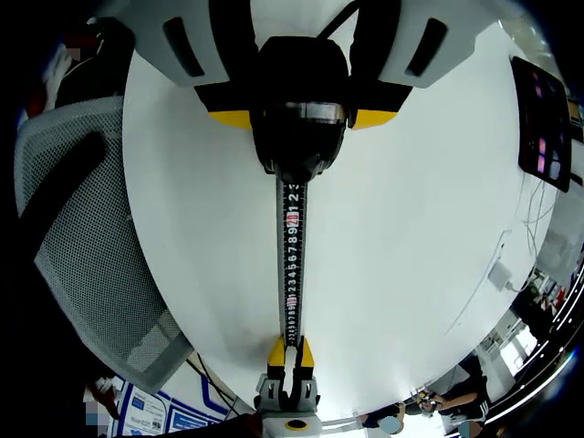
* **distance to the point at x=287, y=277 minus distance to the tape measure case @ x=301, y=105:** 5.2 in.
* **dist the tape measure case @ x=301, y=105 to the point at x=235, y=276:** 7.5 in.
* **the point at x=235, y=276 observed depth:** 8.1 in.
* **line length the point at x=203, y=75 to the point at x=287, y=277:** 7.7 in.
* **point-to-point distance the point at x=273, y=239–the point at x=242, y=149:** 3.6 in.
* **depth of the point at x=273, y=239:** 7.5 in.
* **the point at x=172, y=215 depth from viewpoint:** 7.2 in.
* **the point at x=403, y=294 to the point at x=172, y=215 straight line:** 12.4 in.
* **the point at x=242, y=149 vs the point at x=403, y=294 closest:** The point at x=242, y=149.
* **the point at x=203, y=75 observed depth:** 2.1 in.
